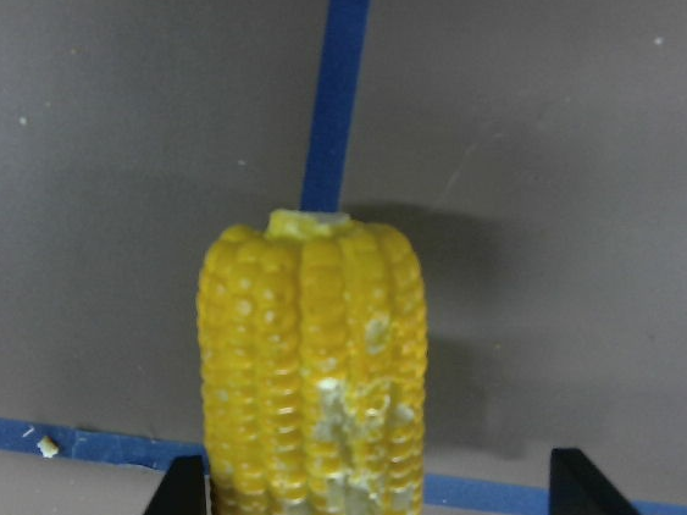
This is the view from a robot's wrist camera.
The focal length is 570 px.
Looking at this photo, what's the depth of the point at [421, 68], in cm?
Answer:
It's about 14.5 cm away.
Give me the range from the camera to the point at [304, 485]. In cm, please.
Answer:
It's about 11.4 cm away.
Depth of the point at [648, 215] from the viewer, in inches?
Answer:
Somewhere near 6.1 in.
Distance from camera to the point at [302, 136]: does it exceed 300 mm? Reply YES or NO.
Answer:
NO
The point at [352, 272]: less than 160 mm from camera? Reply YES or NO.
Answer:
YES
